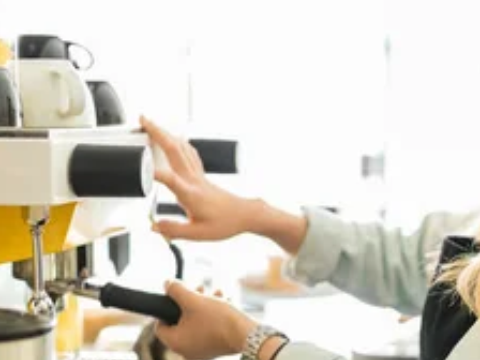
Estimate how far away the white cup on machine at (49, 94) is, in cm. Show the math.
Opposite edges: (17, 93), (90, 93)
Physical span: about 7.9 cm
Span in the image = 90 - 17 = 73 px
Focal length: about 1220 px
Depth = focal length * physical span / span in the image = 1220 * 7.9 / 73 = 132.0 cm
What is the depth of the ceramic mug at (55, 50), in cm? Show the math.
Opposite edges: (15, 44), (95, 57)
Physical span: about 10.0 cm
Span in the image = sqrt((95 - 15)^2 + (57 - 44)^2) = 81 px
Depth = focal length * physical span / span in the image = 1220 * 10.0 / 81 = 150.6 cm
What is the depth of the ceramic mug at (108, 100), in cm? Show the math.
Opposite edges: (101, 79), (112, 126)
Physical span: about 5.7 cm
Span in the image = sqrt((112 - 101)^2 + (126 - 79)^2) = 48 px
Depth = focal length * physical span / span in the image = 1220 * 5.7 / 48 = 144.9 cm
